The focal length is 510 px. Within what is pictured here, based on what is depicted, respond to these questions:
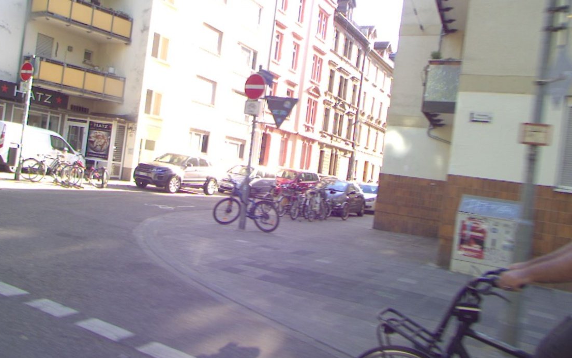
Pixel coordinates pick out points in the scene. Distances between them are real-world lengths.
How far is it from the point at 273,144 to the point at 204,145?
27.0ft

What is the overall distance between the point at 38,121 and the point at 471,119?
19.3 m

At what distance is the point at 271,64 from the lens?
3393cm

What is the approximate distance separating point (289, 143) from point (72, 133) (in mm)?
17842

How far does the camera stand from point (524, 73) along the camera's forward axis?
943 cm

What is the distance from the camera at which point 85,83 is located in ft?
71.4

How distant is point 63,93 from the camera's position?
73.9ft

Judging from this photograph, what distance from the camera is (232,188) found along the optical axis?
24.8 meters

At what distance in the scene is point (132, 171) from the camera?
75.5 feet

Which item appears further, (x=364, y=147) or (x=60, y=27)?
(x=364, y=147)

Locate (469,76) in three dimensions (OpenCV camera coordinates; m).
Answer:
(3.39, -1.85, 9.79)

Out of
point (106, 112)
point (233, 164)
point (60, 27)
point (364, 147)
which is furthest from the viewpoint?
point (364, 147)

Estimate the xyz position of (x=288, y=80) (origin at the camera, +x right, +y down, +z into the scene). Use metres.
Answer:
(0.13, -6.74, 36.31)

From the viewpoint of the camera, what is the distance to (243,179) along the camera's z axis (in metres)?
24.9

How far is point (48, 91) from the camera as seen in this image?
21.9 meters

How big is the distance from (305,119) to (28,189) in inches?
1095

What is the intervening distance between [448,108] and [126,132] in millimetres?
15302

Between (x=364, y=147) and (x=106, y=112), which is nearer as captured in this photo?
(x=106, y=112)

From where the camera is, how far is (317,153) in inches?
1690

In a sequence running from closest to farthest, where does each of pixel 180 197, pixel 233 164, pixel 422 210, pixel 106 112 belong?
pixel 422 210 < pixel 180 197 < pixel 106 112 < pixel 233 164

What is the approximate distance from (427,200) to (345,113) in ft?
107

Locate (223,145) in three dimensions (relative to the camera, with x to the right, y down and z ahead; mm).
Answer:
(-3718, -1933, 29821)
